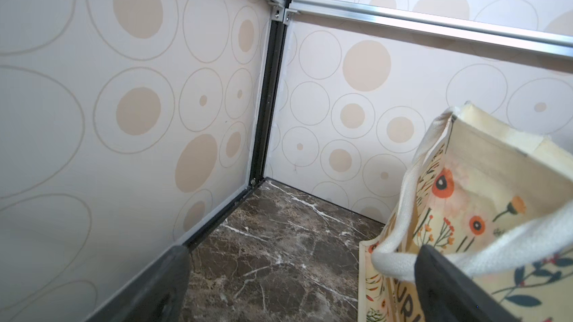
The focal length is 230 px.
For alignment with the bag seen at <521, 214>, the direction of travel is right.
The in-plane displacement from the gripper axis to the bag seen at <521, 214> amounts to 0.153 m to the right and 0.030 m down.
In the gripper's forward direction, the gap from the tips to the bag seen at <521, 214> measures 0.051 m.
